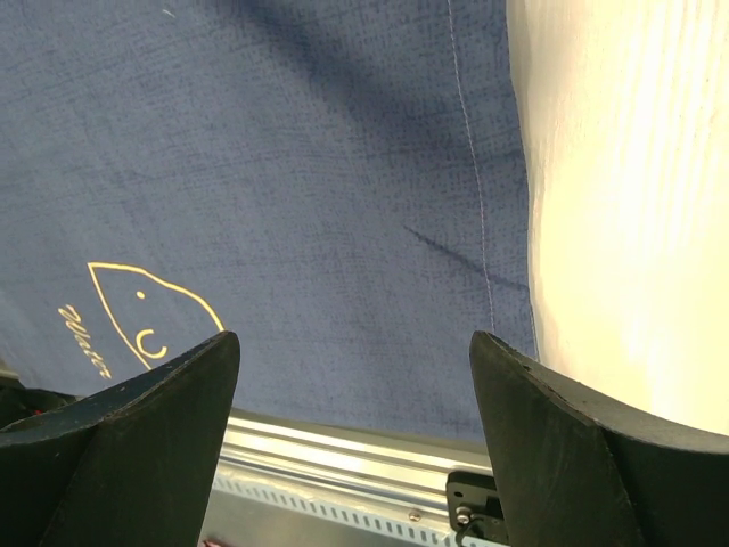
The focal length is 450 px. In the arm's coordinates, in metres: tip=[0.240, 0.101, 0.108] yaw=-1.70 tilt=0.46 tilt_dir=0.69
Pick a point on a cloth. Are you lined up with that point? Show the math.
Cloth: pixel (285, 171)
Spot straight below the gripper: (417, 225)
Gap right in the picture ≈ -0.072 m
Gap up in the picture ≈ 0.018 m
Picture right, in the arm's axes = (cos(yaw), sin(yaw)) = (cos(-1.70), sin(-1.70)) = (-0.129, -0.992)
Picture up, in the arm's axes = (-sin(yaw), cos(yaw)) = (0.992, -0.129)
Move = gap right × picture right + gap up × picture up = -0.072 × (-0.129, -0.992) + 0.018 × (0.992, -0.129) = (0.027, 0.069) m
Target = tip + move = (0.240, 0.101) + (0.027, 0.069) = (0.267, 0.170) m
Distance to move = √(0.027² + 0.069²) = 0.074 m
Lined up (within 0.02 m)? 0.074 ≥ 0.02, so no
